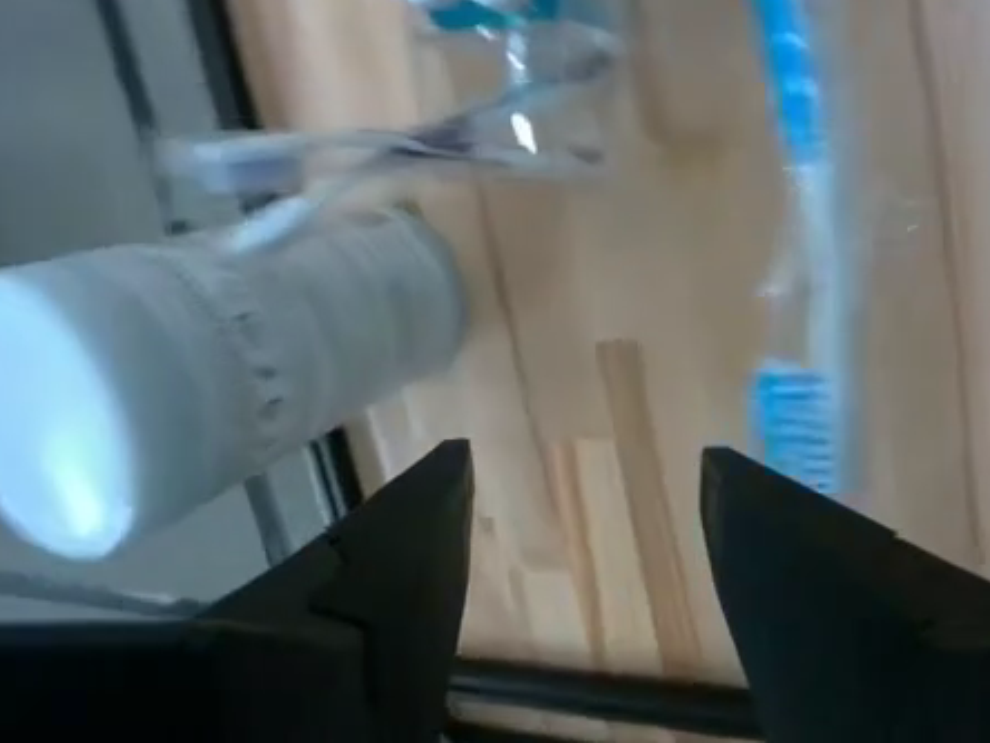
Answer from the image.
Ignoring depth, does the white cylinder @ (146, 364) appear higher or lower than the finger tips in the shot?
Higher.

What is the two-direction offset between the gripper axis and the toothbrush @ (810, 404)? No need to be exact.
Right by 126 millimeters, down by 86 millimeters.

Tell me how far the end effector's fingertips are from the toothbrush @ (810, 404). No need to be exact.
263 millimeters.

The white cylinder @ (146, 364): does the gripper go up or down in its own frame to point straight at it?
Down.

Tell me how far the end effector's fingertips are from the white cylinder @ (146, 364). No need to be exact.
183 millimeters.

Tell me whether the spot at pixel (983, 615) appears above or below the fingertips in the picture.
Below.

